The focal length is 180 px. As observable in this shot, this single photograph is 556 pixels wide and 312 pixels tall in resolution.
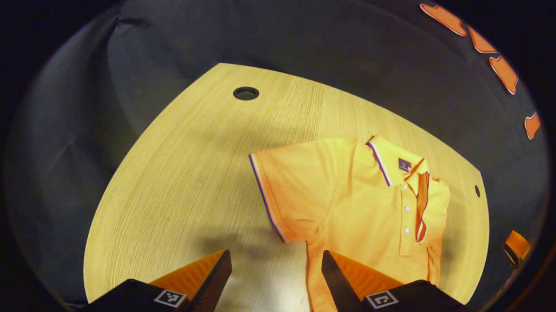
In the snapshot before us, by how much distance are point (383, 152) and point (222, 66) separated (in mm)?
482

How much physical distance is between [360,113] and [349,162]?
19.4 cm

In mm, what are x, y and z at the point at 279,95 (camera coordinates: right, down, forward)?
(5, -156, 390)

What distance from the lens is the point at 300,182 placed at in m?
0.261

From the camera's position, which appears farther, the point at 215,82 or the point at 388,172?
the point at 215,82

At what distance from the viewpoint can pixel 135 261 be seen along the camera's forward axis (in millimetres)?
142

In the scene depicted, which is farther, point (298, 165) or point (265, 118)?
point (265, 118)

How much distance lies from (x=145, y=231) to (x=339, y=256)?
0.237m

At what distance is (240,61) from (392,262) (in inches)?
24.87

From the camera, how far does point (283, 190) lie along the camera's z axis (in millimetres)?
248

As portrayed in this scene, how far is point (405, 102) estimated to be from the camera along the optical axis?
1.307ft

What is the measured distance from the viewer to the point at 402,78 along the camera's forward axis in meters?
0.336

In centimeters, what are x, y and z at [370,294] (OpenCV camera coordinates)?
(5.3, 8.4, 6.1)

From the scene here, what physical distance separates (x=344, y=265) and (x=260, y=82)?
0.440 metres

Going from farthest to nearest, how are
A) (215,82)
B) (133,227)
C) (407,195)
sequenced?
(215,82)
(407,195)
(133,227)

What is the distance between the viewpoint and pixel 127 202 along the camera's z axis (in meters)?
0.189

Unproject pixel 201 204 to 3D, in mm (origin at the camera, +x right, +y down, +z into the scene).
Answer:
(-101, 70, 215)

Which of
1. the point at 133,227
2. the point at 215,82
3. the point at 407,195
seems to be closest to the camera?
the point at 133,227

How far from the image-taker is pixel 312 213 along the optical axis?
233mm

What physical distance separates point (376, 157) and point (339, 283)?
29.3 cm

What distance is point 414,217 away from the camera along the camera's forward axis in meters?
0.247

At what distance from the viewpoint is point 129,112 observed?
1.382 feet

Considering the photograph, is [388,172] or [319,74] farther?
[319,74]
